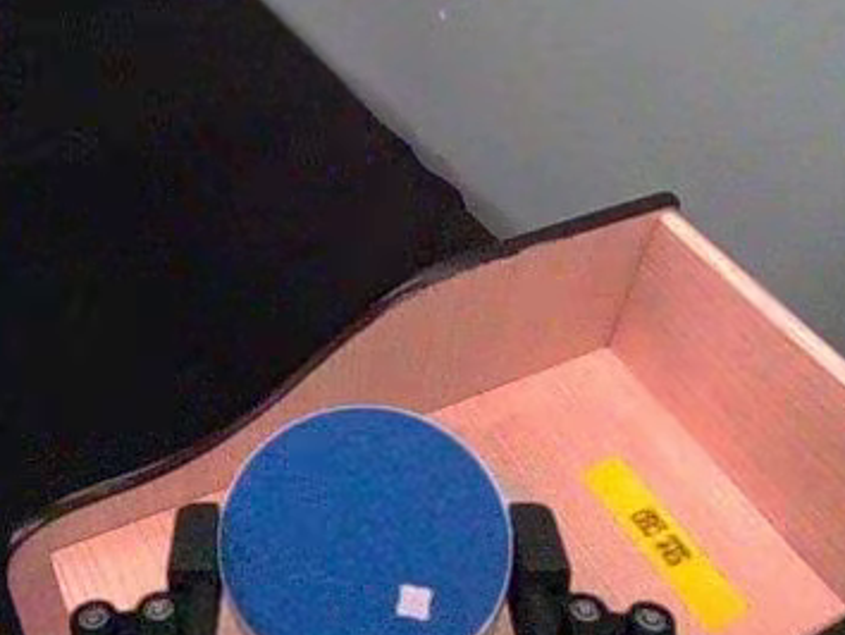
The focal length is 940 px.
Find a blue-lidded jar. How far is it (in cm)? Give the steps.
Pixel: (364, 559)
Edges: (220, 547), (509, 547)
Apparent size = 509 - 220 = 289 px
Real size: about 4.6 cm
Depth = focal length * real size / apparent size = 940 * 4.6 / 289 = 15.0 cm
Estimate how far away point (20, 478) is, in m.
0.339
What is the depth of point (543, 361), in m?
0.277
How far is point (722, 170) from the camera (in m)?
0.335
